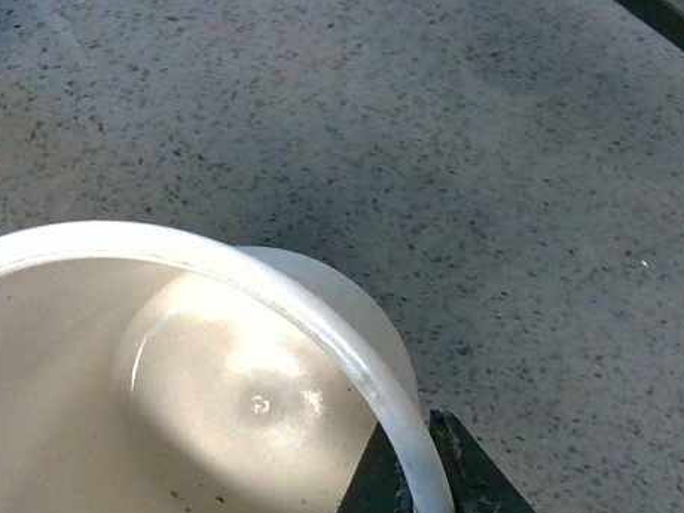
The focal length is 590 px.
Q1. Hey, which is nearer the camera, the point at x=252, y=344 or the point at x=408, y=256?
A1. The point at x=252, y=344.

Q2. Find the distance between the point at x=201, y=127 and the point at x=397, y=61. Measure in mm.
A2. 84 mm.

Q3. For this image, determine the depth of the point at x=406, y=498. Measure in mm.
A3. 72 mm.

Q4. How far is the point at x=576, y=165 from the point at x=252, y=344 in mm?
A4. 159 mm.

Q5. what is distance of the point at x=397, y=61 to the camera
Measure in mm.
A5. 248 mm.

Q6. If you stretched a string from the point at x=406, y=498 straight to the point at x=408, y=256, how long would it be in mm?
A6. 160 mm.

